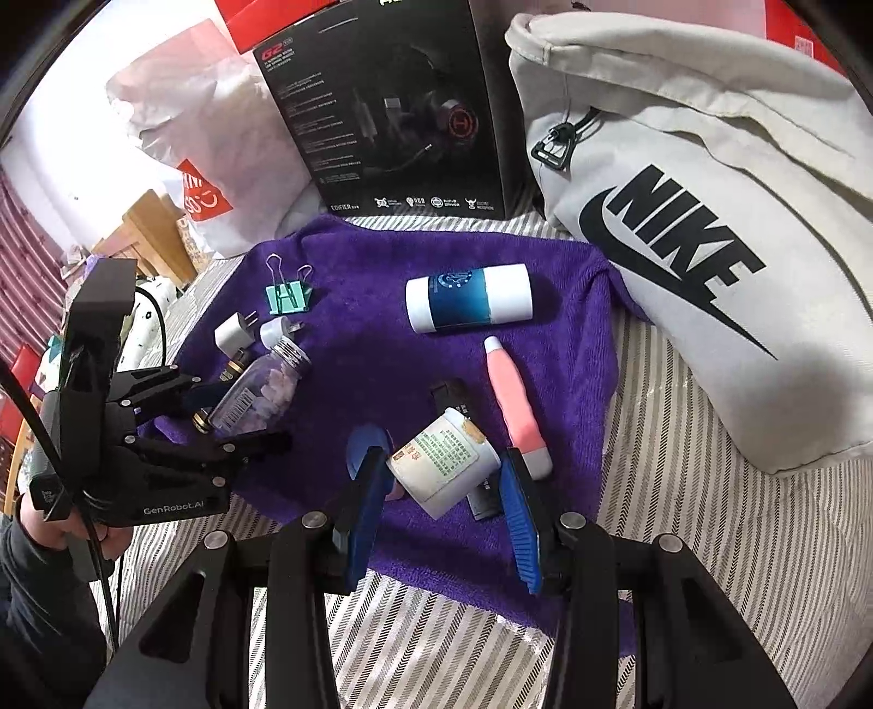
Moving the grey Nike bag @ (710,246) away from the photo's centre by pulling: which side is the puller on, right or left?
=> right
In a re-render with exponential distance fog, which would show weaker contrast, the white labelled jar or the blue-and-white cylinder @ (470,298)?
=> the blue-and-white cylinder
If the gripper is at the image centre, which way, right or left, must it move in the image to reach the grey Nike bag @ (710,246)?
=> right
